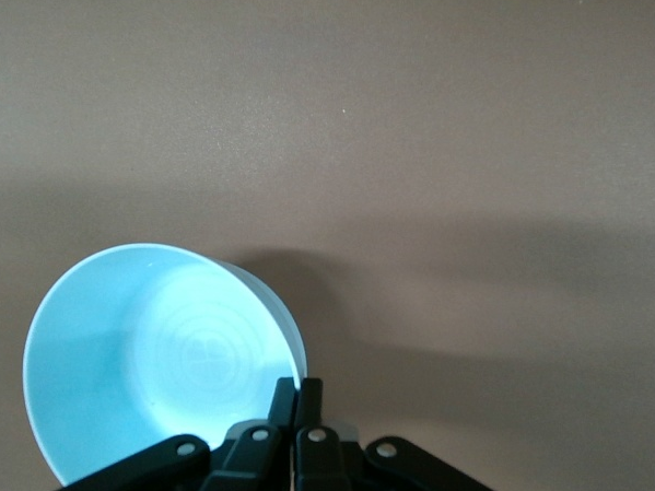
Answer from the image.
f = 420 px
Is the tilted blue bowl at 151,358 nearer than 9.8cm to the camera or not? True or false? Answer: False
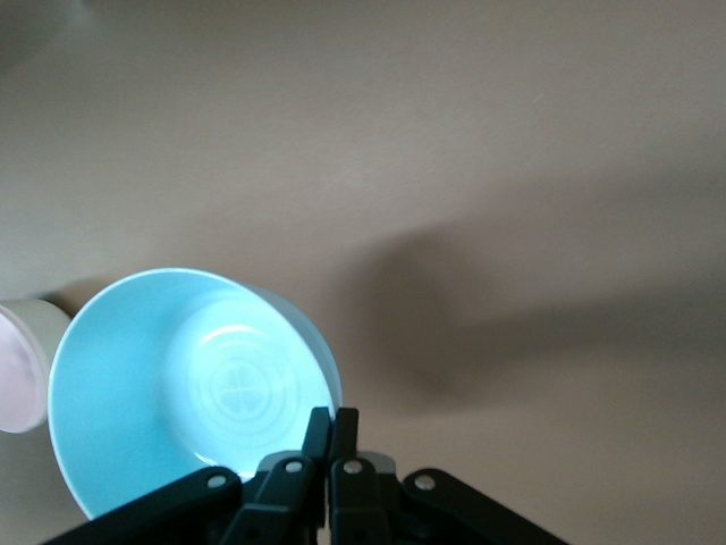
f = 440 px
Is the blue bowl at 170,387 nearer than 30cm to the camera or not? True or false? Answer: True
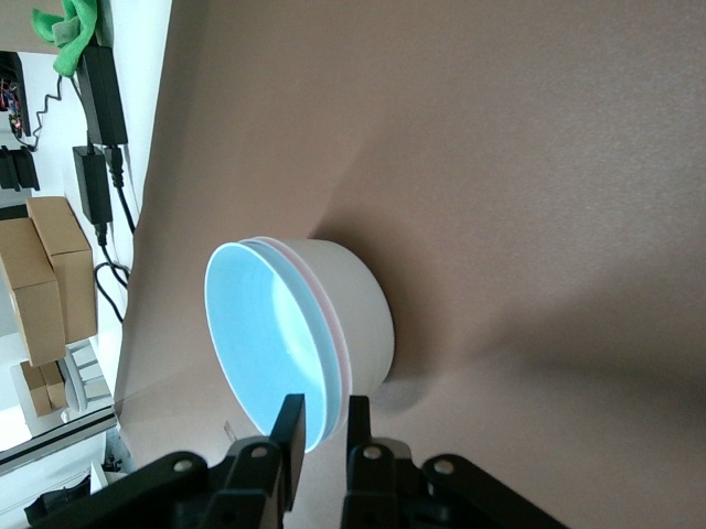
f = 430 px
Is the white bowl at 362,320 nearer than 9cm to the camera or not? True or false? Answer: False
